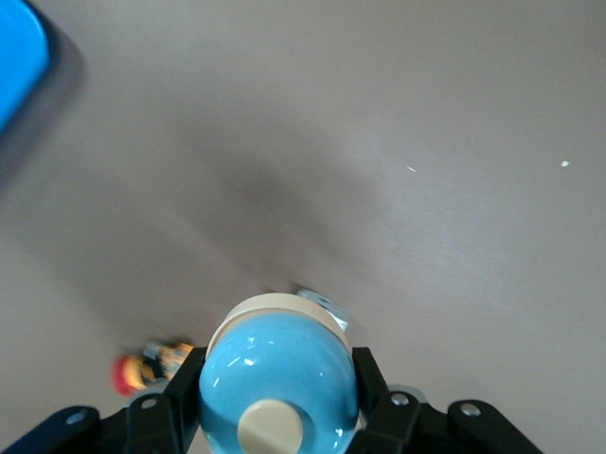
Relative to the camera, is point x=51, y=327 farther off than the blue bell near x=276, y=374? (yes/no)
yes

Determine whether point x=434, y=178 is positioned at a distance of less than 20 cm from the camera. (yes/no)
no

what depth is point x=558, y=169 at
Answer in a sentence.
The camera is separated from point x=558, y=169 by 30.9 cm.

